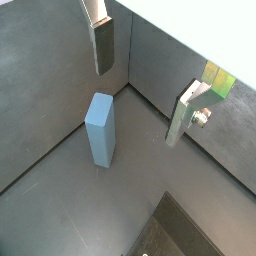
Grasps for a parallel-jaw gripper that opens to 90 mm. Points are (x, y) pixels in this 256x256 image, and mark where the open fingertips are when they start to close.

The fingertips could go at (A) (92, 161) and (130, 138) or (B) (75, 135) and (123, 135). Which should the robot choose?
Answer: B

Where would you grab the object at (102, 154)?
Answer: [[83, 134], [118, 115]]

